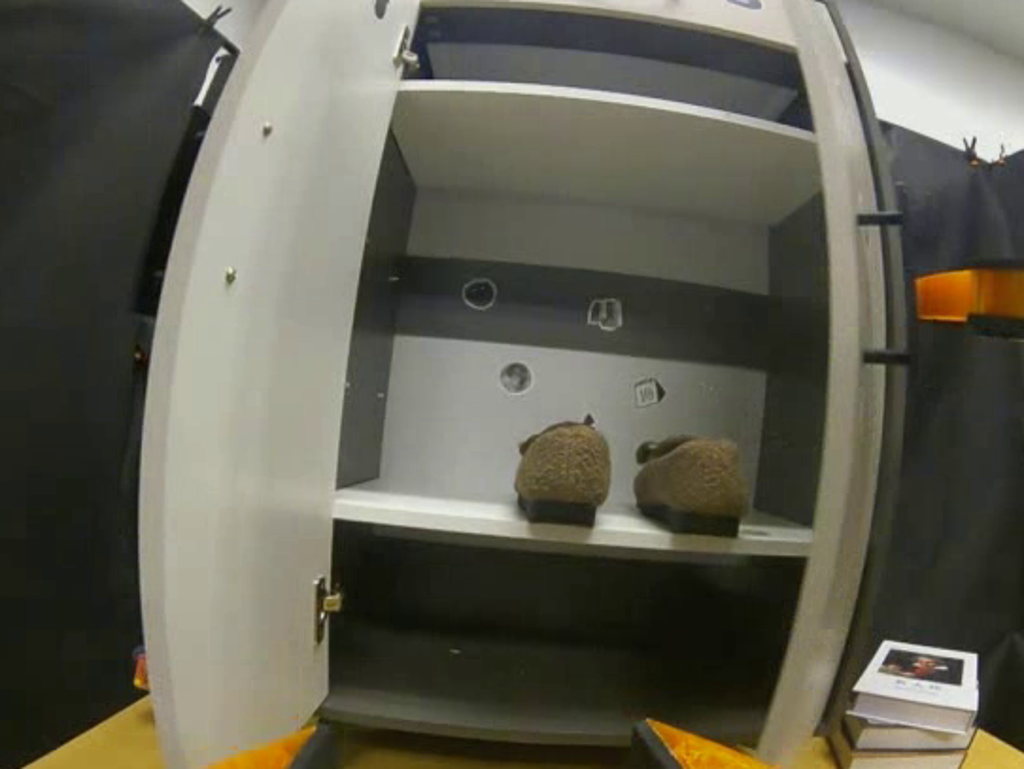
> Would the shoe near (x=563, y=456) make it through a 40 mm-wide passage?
no
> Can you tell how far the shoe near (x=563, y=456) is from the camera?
Close to 467 mm.
